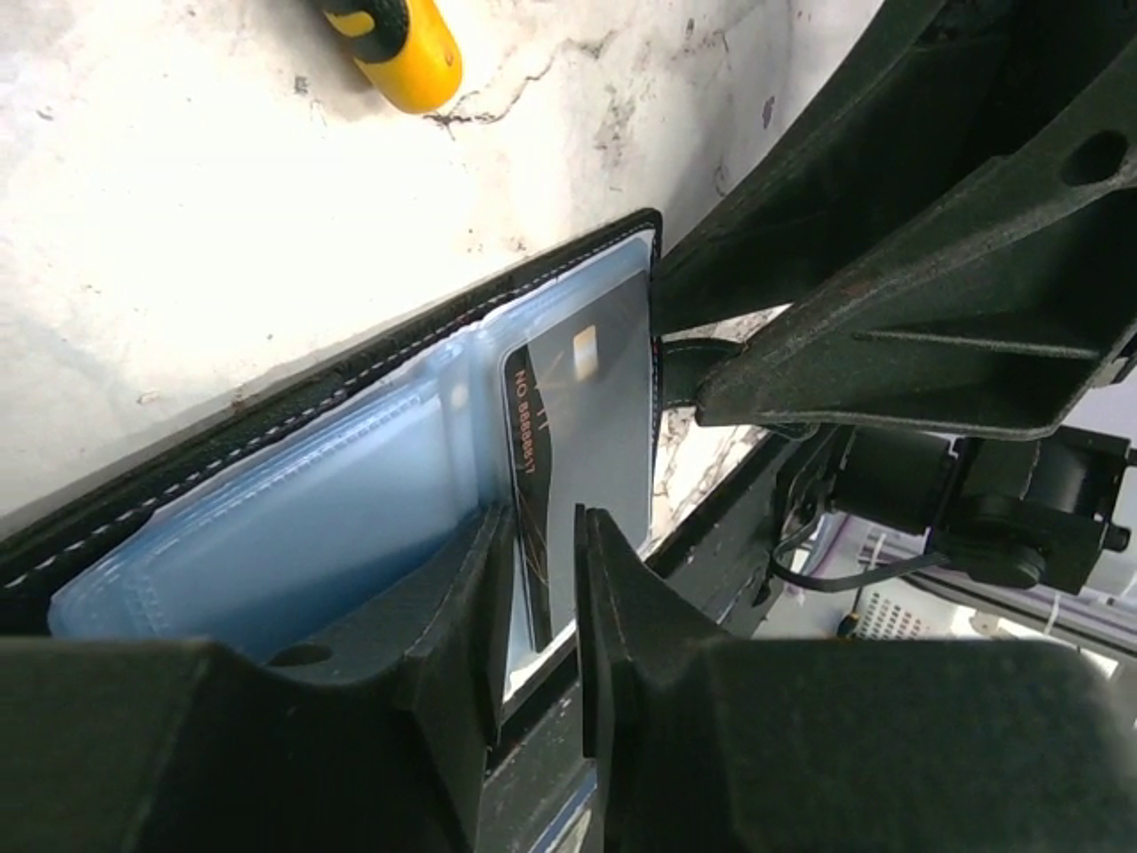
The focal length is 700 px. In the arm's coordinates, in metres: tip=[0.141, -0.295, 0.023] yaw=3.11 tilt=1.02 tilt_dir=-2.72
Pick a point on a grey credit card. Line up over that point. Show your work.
Grey credit card: at (578, 386)
Where the gripper would land: (525, 515)
Error right in the image ≈ 0.020 m
Error up in the image ≈ 0.024 m
Image right, in the arm's axes = (cos(yaw), sin(yaw)) = (cos(3.11), sin(3.11)) = (-1.000, 0.032)
Image up, in the arm's axes = (-sin(yaw), cos(yaw)) = (-0.032, -1.000)
Move = error right × image right + error up × image up = 0.020 × (-1.000, 0.032) + 0.024 × (-0.032, -1.000) = (-0.021, -0.023) m
New position = tip + move = (0.141, -0.295) + (-0.021, -0.023) = (0.120, -0.318) m
Distance to move = √((-0.021)² + (-0.023)²) = 0.031 m
Lined up already (within 0.02 m)? 0.031 ≥ 0.02, so no
